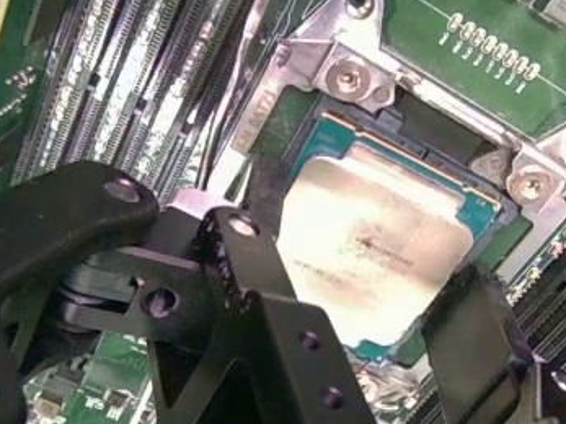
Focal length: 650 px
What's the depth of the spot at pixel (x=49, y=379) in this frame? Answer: The camera is 184 mm from the spot at pixel (x=49, y=379).
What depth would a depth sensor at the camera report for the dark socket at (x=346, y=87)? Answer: Roughly 133 mm from the viewpoint.
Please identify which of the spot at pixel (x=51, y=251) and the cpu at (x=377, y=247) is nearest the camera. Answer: That would be the spot at pixel (x=51, y=251).
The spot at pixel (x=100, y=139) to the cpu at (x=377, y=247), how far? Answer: Just about 66 mm.
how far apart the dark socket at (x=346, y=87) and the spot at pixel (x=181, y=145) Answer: About 39 mm apart.
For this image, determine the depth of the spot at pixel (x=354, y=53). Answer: The camera is 132 mm from the spot at pixel (x=354, y=53).
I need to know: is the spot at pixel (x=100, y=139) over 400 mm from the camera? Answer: nope
